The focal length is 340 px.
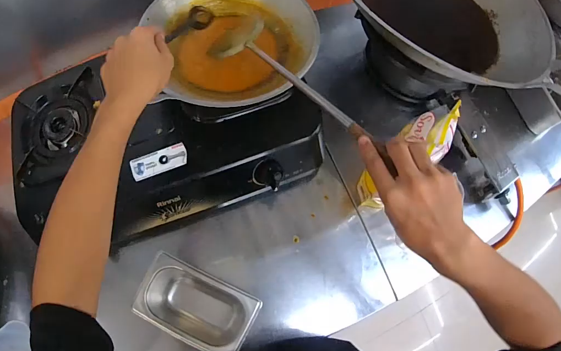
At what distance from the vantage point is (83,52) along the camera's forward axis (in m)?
0.693

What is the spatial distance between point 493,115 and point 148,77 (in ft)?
2.652

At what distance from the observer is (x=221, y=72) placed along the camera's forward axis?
50.3cm

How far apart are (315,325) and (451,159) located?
0.479 m

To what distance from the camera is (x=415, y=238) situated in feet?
1.002

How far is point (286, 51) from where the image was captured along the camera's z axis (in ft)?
1.788

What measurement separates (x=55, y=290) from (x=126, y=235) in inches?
12.48

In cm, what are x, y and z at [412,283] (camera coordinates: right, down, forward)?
(25.6, 20.9, 59.4)

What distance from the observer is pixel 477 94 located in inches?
28.31

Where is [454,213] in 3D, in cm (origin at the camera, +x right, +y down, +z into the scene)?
(16.7, 3.8, 29.3)

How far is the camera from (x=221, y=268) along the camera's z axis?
0.573 meters

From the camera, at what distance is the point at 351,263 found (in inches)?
23.36

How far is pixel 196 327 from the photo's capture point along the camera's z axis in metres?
0.508

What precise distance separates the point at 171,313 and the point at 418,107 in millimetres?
690

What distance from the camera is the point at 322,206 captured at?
62.8cm

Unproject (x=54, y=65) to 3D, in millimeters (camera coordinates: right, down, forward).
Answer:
(-570, -271, 683)
